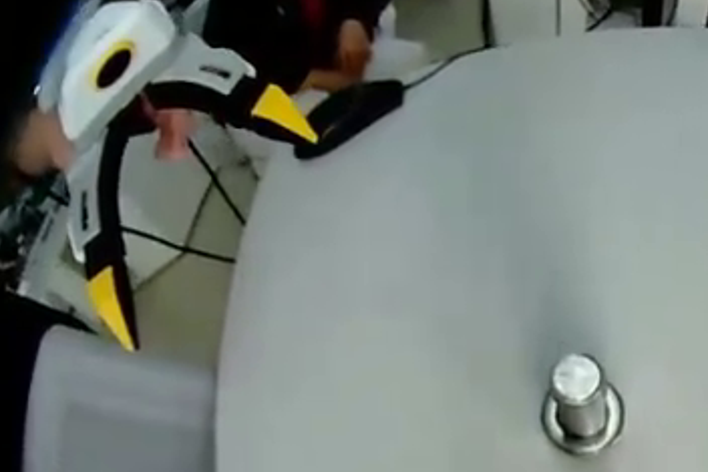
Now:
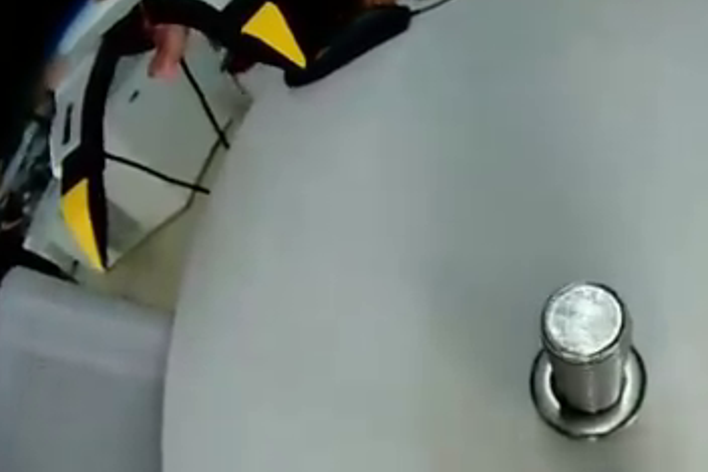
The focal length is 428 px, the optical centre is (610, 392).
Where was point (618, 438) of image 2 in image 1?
[611, 454]
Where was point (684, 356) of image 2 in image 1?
[655, 389]
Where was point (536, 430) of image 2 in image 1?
[541, 451]
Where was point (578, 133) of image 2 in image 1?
[561, 205]
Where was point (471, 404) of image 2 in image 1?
[493, 437]
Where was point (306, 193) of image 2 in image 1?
[330, 261]
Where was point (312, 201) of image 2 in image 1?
[337, 269]
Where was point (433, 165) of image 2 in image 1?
[442, 238]
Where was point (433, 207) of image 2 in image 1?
[446, 277]
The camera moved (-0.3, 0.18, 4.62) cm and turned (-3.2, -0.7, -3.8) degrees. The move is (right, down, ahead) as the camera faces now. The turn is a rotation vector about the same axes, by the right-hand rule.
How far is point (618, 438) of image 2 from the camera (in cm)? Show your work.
In image 1: (611, 454)
Lens distortion: small
Without the rotation = (611, 454) rotated by (3.2, 0.7, 3.8) degrees = (613, 430)
Disparity in y = 430 - 438 = -8 px, too small to triangulate
Depth: about 14.6 cm
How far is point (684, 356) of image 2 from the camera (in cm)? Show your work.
In image 1: (655, 389)
Lens distortion: small
Without the rotation = (655, 389) rotated by (3.2, 0.7, 3.8) degrees = (661, 368)
Disparity in x = 661 - 684 = -23 px
Pixels from centre = 661 - 610 = 51 px
Depth = (focal length * move right - pixels from centre * move ahead) / disparity = (428 * (-0.3) - 51 * 4.62) / (-23) = (-128.4 - 235.62) / (-23) = -364.02 / (-23) = 15.8 cm
